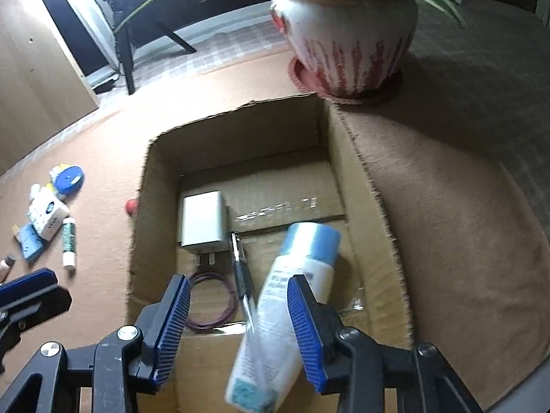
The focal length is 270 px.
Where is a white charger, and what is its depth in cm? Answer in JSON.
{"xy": [203, 226], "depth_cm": 21.7}
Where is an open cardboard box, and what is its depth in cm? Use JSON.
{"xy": [363, 179], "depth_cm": 16.8}
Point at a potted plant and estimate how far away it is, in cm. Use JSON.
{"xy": [346, 39], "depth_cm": 18.9}
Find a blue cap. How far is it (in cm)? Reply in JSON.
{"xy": [311, 242], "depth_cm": 18.4}
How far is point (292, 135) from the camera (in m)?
0.24
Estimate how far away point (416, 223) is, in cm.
19.6
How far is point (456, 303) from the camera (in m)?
0.15
